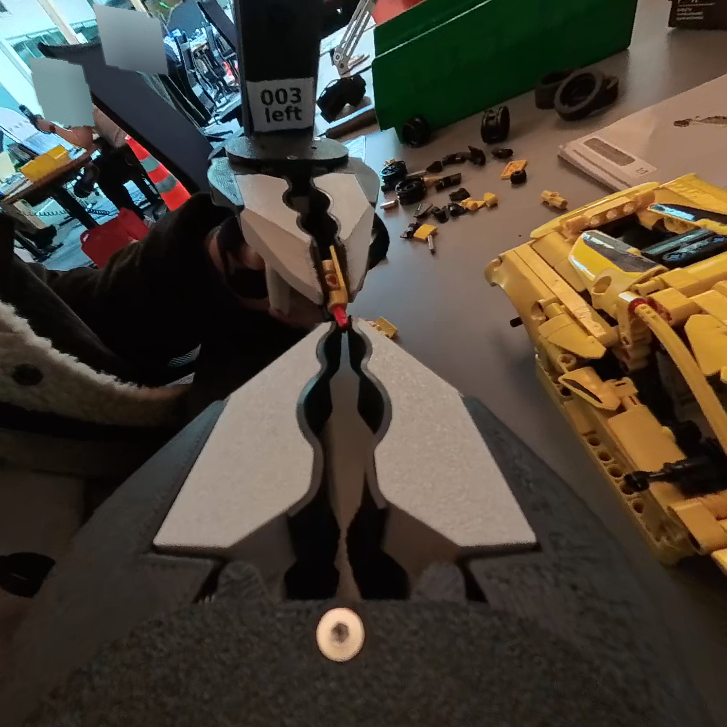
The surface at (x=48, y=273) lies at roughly 0.36 m from the camera.
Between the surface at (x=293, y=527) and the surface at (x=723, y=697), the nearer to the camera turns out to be the surface at (x=293, y=527).
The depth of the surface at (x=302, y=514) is 0.07 m.
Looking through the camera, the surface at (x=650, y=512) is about 0.14 m away.
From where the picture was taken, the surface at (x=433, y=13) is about 0.58 m away.
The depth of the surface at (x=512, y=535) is 0.07 m.
